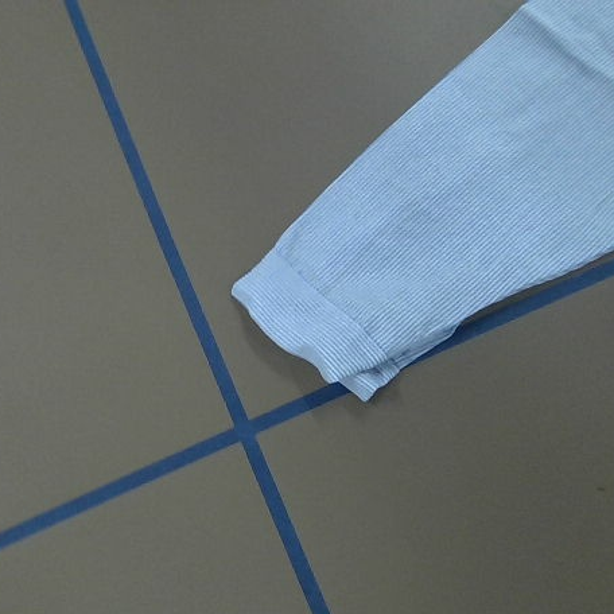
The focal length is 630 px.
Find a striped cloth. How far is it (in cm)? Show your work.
Pixel: (527, 167)
Opposite edges: (413, 108), (564, 272)
Span in the image = sqrt((564 - 413)^2 + (272 - 108)^2) = 223 px
True span ≈ 15.0 cm
Distance = focal length * true span / span in the image = 630 * 15.0 / 223 = 42.4 cm
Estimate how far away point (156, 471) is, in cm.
40.7
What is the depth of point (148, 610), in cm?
39.0
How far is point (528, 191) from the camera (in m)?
0.41
